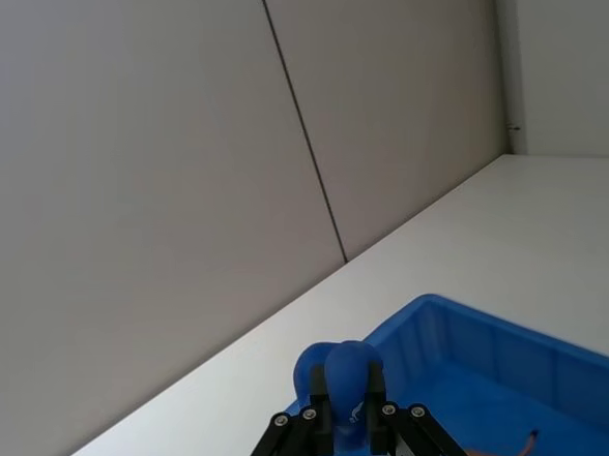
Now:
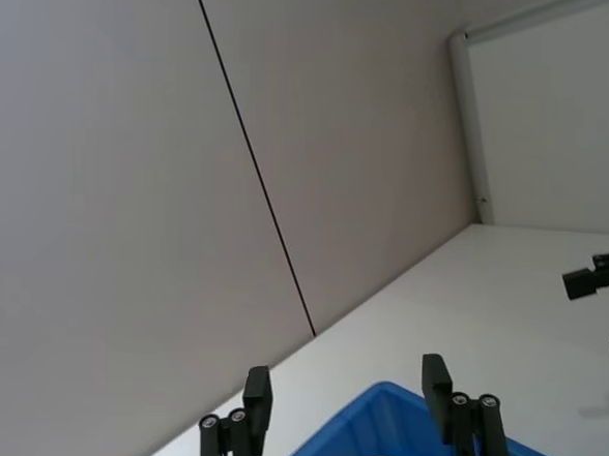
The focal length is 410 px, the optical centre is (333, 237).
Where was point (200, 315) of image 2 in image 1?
[236, 237]
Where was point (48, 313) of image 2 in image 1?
[91, 229]
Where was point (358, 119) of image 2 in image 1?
[393, 36]
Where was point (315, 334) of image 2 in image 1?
[346, 260]
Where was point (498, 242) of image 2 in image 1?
[532, 171]
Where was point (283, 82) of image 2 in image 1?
out of view
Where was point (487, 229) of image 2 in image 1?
[519, 158]
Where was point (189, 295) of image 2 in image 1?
[225, 216]
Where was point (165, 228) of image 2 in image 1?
[199, 146]
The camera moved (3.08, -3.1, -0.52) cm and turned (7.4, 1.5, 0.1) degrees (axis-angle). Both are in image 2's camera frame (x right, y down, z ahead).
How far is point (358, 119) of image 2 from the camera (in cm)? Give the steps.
Match in image 1: (393, 36)
Lens distortion: small
Corrected for the turn = (393, 36) rotated by (-7.4, -1.5, -0.1) degrees = (379, 99)
Shift in x = 379 - 358 = 21 px
Pixels from centre = 379 - 333 = 46 px
Depth = (focal length * move right - pixels from centre * move ahead) / shift = (410 * 3.08 - 46 * (-0.52)) / 21 = (1262.8 - (-23.92)) / 21 = 1286.72 / 21 = 61.3 cm
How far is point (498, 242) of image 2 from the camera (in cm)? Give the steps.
Match in image 1: (532, 171)
Lens distortion: small
Corrected for the turn = (532, 171) rotated by (-7.4, -1.5, -0.1) degrees = (517, 225)
Shift in x = 517 - 498 = 19 px
Pixels from centre = 517 - 333 = 184 px
Depth = (focal length * move right - pixels from centre * move ahead) / shift = (410 * 3.08 - 184 * (-0.52)) / 19 = (1262.8 - (-95.68)) / 19 = 1358.48 / 19 = 71.5 cm
